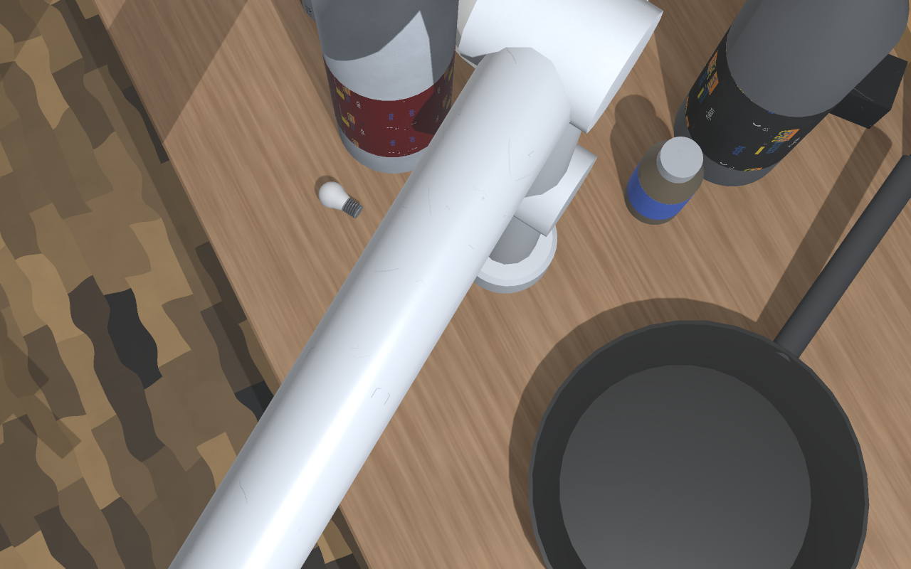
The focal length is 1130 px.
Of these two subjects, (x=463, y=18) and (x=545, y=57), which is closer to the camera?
(x=545, y=57)

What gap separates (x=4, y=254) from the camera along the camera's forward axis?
1.590 m

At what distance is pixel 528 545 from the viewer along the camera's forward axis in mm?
820

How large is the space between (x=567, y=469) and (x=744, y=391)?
0.146m

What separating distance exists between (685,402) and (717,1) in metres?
0.328

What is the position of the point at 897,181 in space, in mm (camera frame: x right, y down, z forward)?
(319, -75, 812)

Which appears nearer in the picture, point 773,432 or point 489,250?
point 489,250

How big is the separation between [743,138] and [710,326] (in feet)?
0.447

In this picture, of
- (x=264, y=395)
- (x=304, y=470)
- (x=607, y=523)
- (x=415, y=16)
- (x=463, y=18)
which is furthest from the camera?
(x=264, y=395)

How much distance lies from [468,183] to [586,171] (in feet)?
0.759

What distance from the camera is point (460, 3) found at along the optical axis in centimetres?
88.7

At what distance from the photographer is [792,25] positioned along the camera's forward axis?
64.6cm

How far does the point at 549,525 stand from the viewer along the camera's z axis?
2.613 feet

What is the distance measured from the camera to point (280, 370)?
0.841 metres

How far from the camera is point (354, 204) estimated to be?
0.853m

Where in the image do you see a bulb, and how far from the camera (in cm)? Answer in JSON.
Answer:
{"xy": [338, 199], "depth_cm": 85.1}

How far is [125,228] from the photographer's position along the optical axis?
160.3cm

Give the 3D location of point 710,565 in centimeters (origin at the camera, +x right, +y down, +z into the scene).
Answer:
(18.5, 20.4, 81.7)
